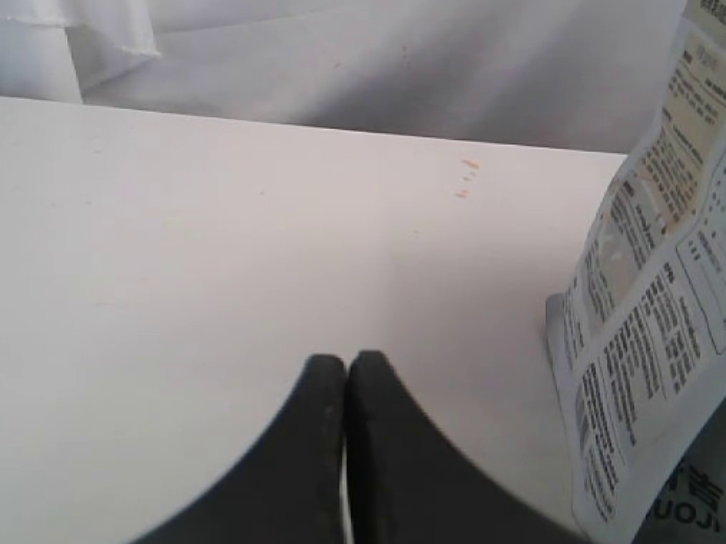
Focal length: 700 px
the surface at (321, 158)-to-surface at (583, 105) depth gap:
13.9cm
viewer distance to the surface at (232, 441):
33.6cm
the surface at (2, 510) observed depth:
30.4cm
how much farther the surface at (602, 53) is than the surface at (156, 382):
31.0cm
